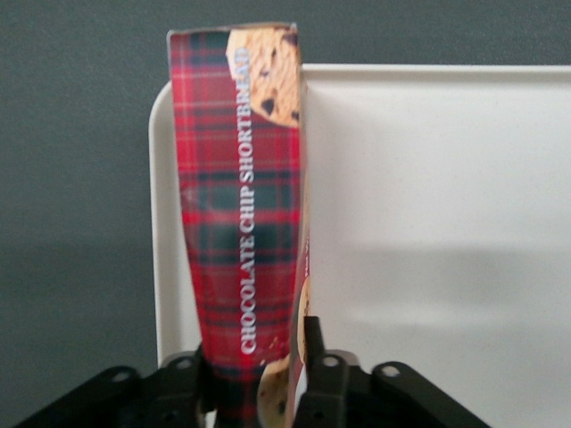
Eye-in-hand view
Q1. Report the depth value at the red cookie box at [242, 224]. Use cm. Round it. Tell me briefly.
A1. Somewhere near 10 cm.

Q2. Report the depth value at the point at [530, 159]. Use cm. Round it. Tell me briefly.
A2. Somewhere near 19 cm.

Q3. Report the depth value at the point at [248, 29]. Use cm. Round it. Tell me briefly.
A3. Somewhere near 10 cm.

